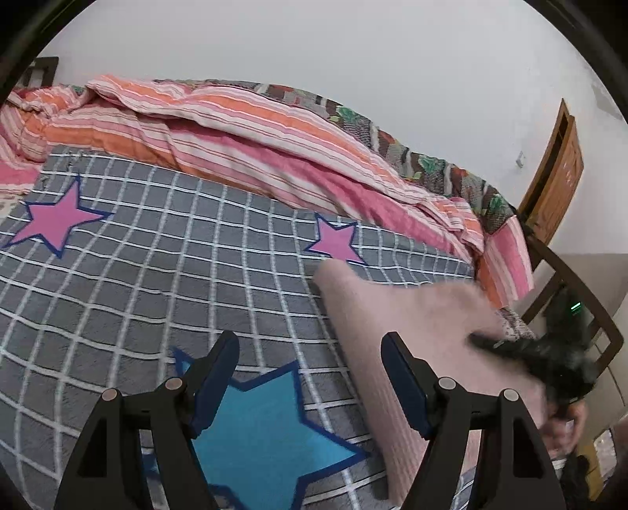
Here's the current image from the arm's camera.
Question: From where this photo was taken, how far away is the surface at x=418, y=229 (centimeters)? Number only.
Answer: 51.0

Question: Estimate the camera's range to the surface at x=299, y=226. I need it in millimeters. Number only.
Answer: 413

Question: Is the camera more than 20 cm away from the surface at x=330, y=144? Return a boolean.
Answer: true

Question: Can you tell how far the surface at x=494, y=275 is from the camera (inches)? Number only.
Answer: 21.1

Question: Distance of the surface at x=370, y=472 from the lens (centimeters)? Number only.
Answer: 14.0

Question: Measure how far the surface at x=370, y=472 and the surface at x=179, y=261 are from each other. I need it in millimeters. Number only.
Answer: 298

